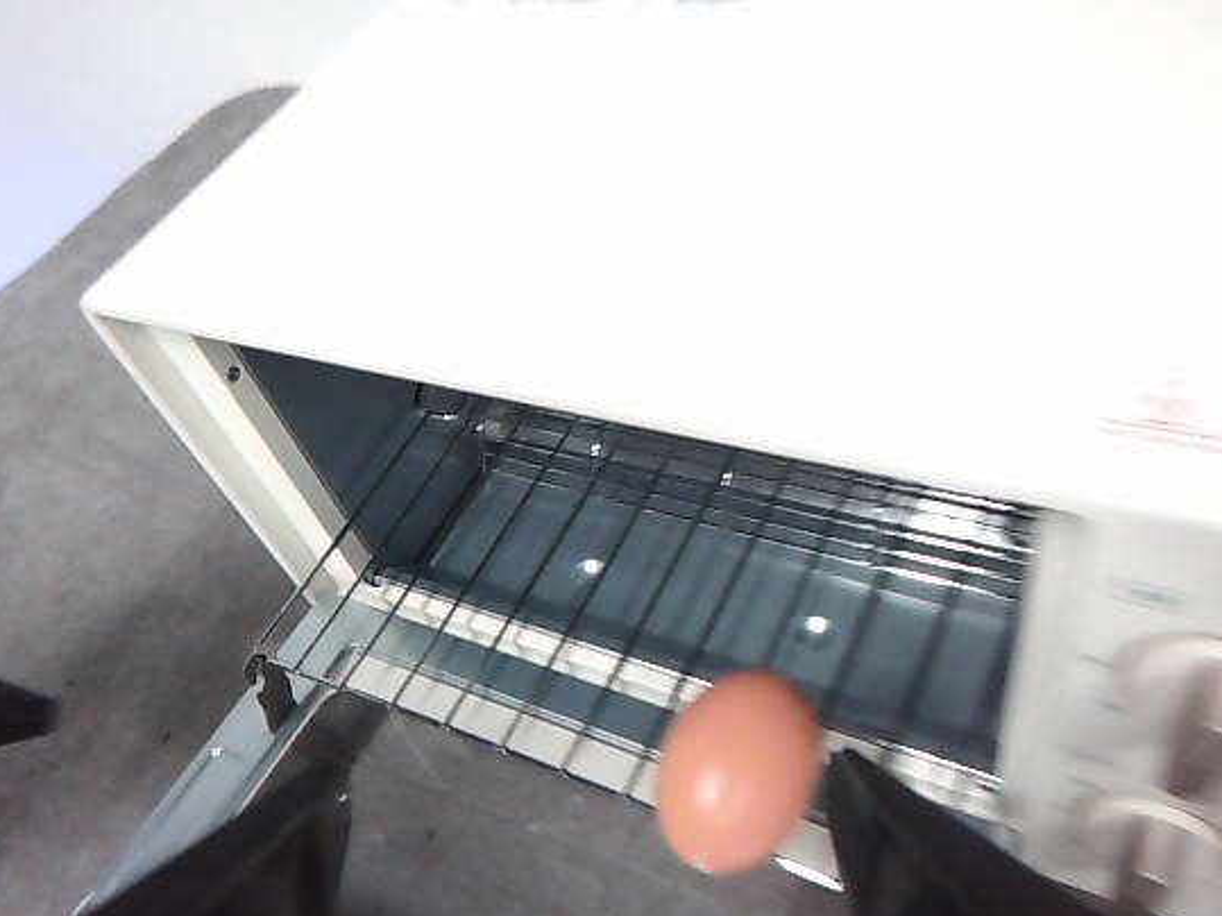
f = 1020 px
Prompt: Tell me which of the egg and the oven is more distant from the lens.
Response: egg

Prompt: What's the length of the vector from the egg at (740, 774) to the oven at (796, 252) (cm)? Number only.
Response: 14.4

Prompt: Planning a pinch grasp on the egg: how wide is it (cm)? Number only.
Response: 6.3

